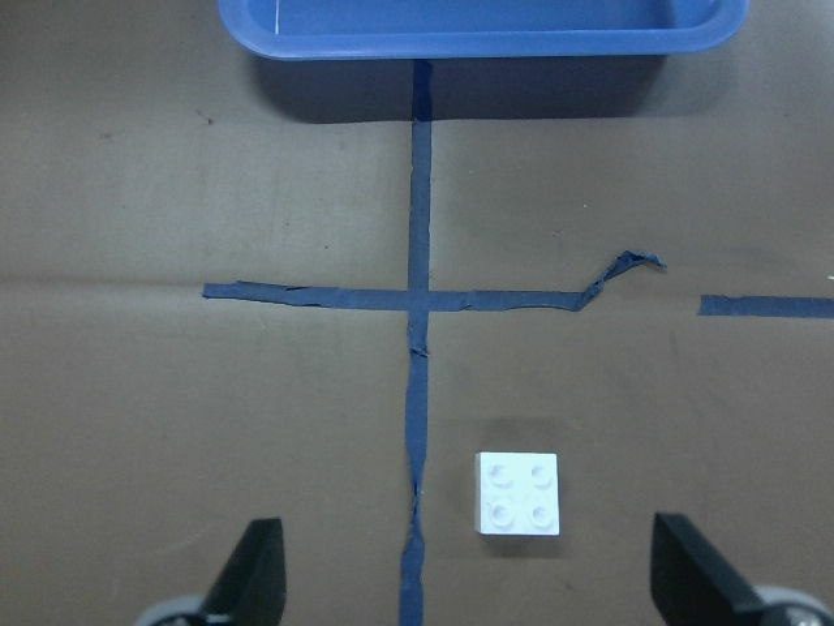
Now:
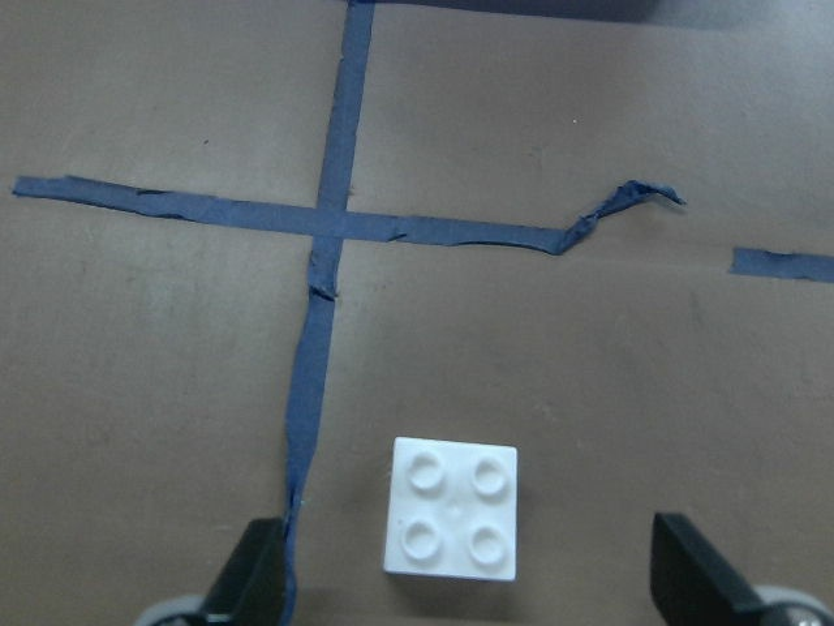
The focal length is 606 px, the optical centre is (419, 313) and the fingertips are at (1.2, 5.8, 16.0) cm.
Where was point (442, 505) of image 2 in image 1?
[512, 493]
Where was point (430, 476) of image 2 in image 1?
[504, 477]
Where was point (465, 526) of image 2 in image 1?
[528, 505]
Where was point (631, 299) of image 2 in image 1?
[629, 340]
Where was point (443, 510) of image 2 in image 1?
[513, 497]
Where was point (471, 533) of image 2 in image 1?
[531, 510]
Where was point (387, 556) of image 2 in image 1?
[482, 525]
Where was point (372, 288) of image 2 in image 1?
[451, 346]
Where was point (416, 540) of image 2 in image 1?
[499, 515]
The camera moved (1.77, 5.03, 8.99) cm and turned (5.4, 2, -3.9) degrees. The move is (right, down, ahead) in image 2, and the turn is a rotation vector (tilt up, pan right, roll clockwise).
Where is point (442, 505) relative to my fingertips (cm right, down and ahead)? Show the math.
Match in image 1: (512, 493)
Lens distortion: small
Corrected for the turn = (512, 493) rotated by (-5.4, -2, 3.9) degrees = (478, 562)
Disparity in y = 562 - 505 = 57 px
Pixels from centre = 562 - 313 = 249 px
Depth = (focal length * move down - pixels from centre * move ahead) / disparity = (606 * 5.03 - 249 * 8.99) / 57 = (3048.18 - 2238.51) / 57 = 809.67 / 57 = 14.2 cm
Right of the camera = (x - centre x) * depth / focal length = (442 - 419) * 14.2 / 606 = 0.5 cm
Down from the camera = (y - centre y) * depth / focal length = (505 - 313) * 14.2 / 606 = 4.5 cm
From the fingertips = (right, down, depth) - fingertips = (0.5, 4.5, 14.2) - (1.2, 5.8, 16.0) = (-0.7, -1.3, -1.8) cm
Between the fingers? maybe
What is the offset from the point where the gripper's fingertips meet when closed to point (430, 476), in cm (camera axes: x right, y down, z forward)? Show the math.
Match in image 1: (504, 477)
Lens distortion: small
Corrected for the turn = (504, 477) rotated by (-5.4, -2, 3.9) degrees = (471, 544)
Disparity in y = 544 - 476 = 68 px
Pixels from centre = 544 - 313 = 231 px
Depth = (focal length * move down - pixels from centre * move ahead) / disparity = (606 * 5.03 - 231 * 8.99) / 68 = (3048.18 - 2076.69) / 68 = 971.49 / 68 = 14.3 cm
Right of the camera = (x - centre x) * depth / focal length = (430 - 419) * 14.3 / 606 = 0.3 cm
Down from the camera = (y - centre y) * depth / focal length = (476 - 313) * 14.3 / 606 = 3.8 cm
From the fingertips = (right, down, depth) - fingertips = (0.3, 3.8, 14.3) - (1.2, 5.8, 16.0) = (-0.9, -2.0, -1.7) cm
Between the fingers? no
